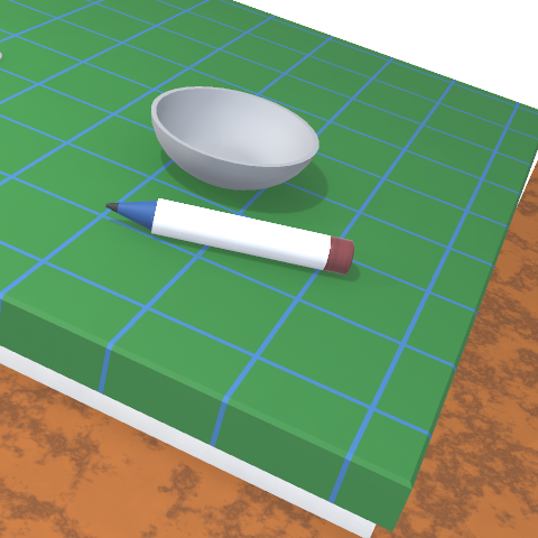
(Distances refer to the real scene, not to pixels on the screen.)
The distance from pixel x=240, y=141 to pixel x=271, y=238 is 12.8 cm.
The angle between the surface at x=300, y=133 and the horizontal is 71°.
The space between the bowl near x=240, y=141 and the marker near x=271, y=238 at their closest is 3.2 cm.
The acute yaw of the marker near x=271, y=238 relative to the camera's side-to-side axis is 1°.
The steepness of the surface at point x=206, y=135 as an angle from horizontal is 33°.
